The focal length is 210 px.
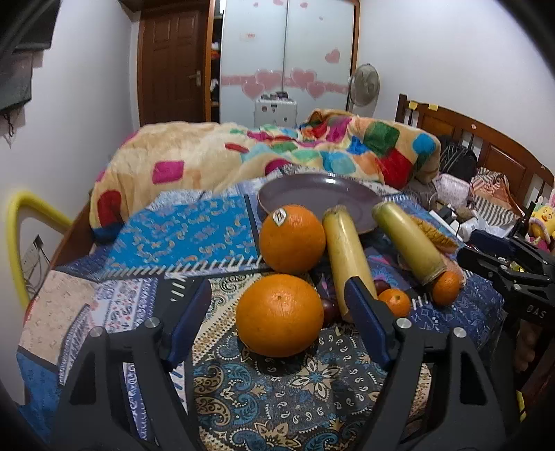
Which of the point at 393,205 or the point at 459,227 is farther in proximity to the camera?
the point at 459,227

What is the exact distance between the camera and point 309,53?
63.53 inches

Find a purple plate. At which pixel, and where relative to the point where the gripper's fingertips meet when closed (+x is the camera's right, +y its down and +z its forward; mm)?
(312, 193), offset (57, -85, 223)

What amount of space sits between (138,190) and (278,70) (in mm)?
1861

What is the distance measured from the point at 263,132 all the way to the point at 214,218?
32.70 inches

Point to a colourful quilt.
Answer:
(278, 149)

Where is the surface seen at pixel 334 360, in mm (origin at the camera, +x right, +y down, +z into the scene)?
(42, 102, 131)

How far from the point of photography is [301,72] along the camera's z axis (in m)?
1.73

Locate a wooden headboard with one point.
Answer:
(486, 145)

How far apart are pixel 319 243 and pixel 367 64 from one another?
6.462ft

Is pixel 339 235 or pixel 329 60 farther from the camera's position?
pixel 329 60

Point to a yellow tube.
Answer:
(13,243)

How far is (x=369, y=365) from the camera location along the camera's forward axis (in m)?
0.12

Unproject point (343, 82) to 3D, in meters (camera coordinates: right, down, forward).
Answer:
(0.699, -1.515, 1.854)

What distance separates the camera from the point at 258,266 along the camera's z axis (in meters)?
0.22

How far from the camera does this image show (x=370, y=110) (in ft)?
5.72

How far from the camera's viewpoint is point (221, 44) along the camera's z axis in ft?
4.59

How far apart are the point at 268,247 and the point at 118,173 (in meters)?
0.58

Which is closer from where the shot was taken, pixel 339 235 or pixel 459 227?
pixel 339 235

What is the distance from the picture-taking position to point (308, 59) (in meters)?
1.65

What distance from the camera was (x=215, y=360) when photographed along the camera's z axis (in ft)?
0.43
